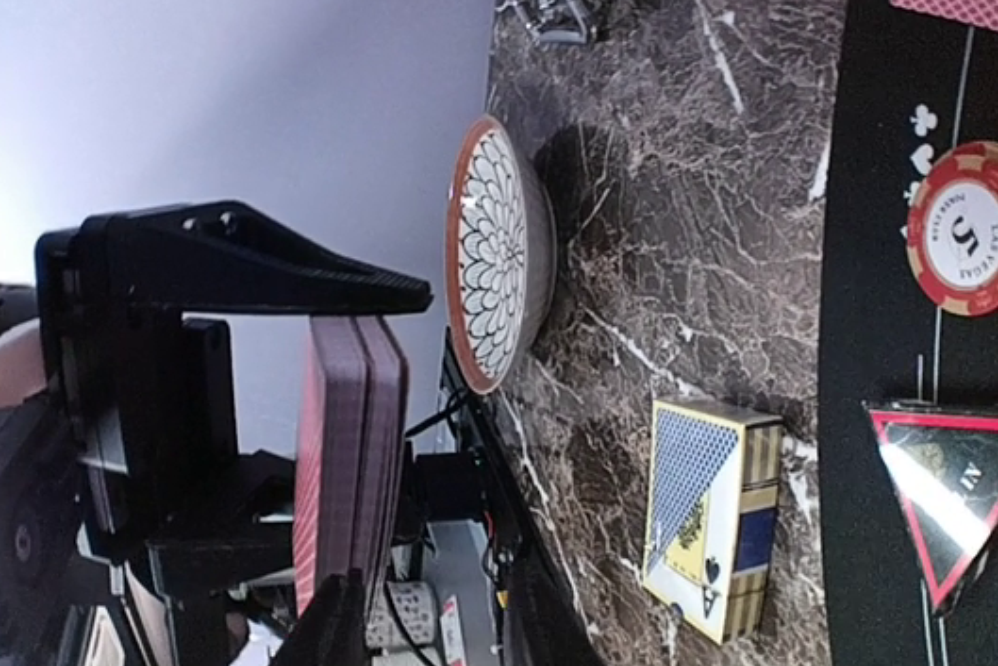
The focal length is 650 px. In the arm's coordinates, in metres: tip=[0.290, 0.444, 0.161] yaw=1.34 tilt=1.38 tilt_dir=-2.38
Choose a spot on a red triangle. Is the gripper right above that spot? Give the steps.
Red triangle: pixel (944, 506)
Going straight down, the gripper lands at: (435, 600)
Error right in the picture ≈ -0.003 m
Error up in the picture ≈ -0.007 m (measured in the arm's xy plane; from this camera angle, the point appears above the landing spot)
Picture right, in the arm's axes = (cos(yaw), sin(yaw)) = (cos(1.34), sin(1.34)) = (0.229, 0.973)
Picture up, in the arm's axes = (-sin(yaw), cos(yaw)) = (-0.973, 0.229)
Move = error right * picture right + error up * picture up = -0.003 * (0.229, 0.973) + (-0.007) * (-0.973, 0.229) = (0.006, -0.005) m
Target = tip + move = (0.290, 0.444) + (0.006, -0.005) = (0.296, 0.439) m
Length of the move = sqrt(0.006^2 + (-0.005)^2) = 0.008 m
Lined up (within 0.02 m)? 0.008 < 0.02, so yes
